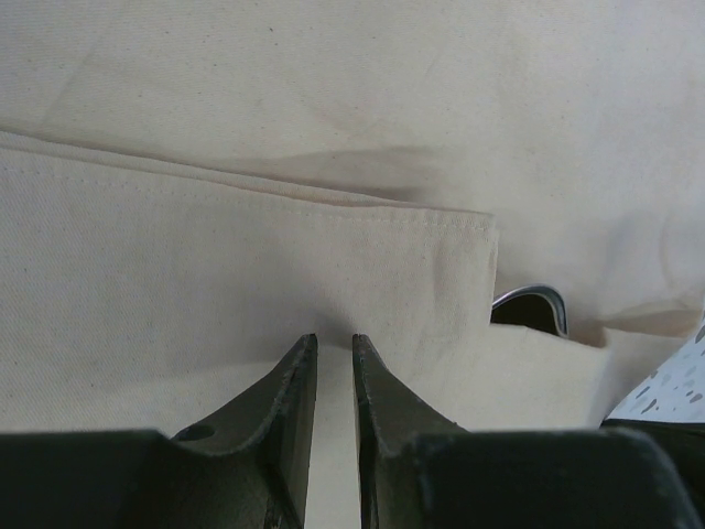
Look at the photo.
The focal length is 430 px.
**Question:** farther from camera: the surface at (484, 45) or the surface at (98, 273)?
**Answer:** The surface at (484, 45) is further away.

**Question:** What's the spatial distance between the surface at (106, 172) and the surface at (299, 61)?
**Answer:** The distance is about 3 inches.

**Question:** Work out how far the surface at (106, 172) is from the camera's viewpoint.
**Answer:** Its depth is about 5 inches.

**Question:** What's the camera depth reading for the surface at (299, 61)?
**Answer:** Its depth is about 6 inches.

